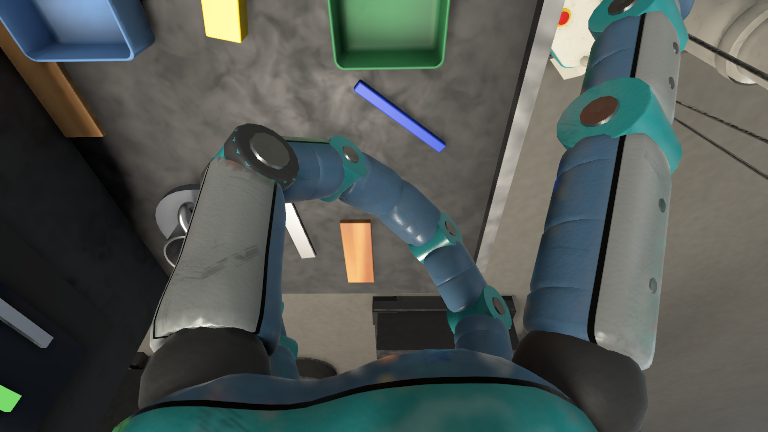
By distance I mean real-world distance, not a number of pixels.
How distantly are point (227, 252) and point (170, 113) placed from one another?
0.485m

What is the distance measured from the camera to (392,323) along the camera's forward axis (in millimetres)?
2239

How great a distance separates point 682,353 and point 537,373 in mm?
3924

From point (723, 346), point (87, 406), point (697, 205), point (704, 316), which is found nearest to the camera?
point (87, 406)

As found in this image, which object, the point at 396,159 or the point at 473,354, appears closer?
the point at 473,354

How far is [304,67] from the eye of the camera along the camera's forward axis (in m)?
0.409

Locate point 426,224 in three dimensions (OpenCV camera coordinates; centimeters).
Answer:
(1.3, 0.3, 11.3)

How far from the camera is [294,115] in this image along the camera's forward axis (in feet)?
1.478

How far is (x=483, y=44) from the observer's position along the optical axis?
0.391 metres

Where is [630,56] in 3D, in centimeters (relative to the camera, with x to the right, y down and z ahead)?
(4.3, -2.8, 6.2)

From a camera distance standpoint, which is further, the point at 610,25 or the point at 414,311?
the point at 414,311

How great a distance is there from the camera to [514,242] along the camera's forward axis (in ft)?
6.573

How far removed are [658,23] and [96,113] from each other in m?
0.572

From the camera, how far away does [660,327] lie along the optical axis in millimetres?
2640

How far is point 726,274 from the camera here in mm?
2194

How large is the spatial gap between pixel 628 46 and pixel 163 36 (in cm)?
45.9

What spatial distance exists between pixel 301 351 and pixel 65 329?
8.883 ft

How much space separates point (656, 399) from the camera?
363.3 centimetres

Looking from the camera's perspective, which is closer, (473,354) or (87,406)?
(473,354)

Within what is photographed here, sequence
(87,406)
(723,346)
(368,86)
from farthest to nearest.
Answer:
(723,346) > (87,406) > (368,86)

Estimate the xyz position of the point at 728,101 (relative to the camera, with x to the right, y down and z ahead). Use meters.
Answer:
(1.367, -0.454, 1.420)

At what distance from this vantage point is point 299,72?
0.413m

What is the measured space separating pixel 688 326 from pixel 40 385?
3.496m
